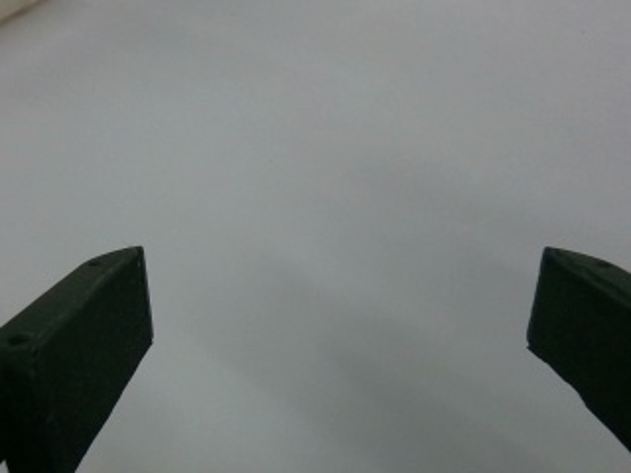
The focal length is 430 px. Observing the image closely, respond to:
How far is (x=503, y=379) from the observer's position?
149 mm

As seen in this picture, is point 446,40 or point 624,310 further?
point 446,40

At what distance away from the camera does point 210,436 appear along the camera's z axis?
0.460 feet

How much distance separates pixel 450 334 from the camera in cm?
15.9

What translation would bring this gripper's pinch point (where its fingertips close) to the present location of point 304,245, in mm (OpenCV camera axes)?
(-10, -3, 69)

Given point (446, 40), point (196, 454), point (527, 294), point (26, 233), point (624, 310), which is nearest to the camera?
point (624, 310)

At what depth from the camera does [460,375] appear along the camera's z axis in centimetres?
15.0

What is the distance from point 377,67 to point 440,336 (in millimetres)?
162

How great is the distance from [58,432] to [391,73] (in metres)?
0.236

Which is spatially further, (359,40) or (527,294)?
(359,40)

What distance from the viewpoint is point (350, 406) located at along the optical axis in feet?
0.476

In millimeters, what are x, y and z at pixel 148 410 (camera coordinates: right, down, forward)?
(-57, 60, 145)

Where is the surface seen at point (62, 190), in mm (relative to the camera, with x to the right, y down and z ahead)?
(-123, -22, 203)

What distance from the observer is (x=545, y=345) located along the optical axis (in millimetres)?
95

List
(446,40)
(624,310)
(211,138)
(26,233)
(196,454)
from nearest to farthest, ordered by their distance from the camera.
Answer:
(624,310) → (196,454) → (26,233) → (211,138) → (446,40)

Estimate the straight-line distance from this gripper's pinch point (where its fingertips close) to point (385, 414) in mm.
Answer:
64

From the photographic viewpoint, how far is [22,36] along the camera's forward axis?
282 millimetres

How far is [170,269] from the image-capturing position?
177mm

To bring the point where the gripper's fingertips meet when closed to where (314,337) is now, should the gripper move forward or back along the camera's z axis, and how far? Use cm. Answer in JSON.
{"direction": "forward", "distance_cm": 4.7}

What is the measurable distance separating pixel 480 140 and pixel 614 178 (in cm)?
6.1

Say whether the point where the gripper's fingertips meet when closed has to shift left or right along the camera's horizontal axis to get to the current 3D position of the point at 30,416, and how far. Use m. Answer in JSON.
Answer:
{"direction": "left", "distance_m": 0.044}

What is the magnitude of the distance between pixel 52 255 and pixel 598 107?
0.904 feet

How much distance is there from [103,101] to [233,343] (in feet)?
0.555

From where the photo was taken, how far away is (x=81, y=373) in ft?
0.216

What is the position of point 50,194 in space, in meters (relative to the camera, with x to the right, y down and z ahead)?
(-0.128, -0.020, 0.202)

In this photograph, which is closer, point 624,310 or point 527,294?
point 624,310

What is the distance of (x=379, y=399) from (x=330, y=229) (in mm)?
72
